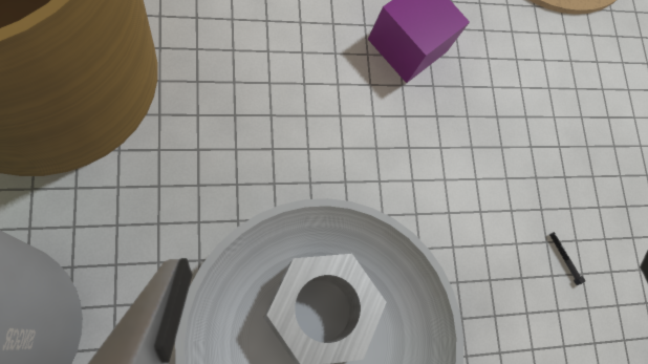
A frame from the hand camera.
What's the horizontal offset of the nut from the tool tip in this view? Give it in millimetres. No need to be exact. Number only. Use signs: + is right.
-11
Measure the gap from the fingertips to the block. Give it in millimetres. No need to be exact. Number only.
165
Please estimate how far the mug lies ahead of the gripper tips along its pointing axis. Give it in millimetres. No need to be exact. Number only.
74
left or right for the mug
left
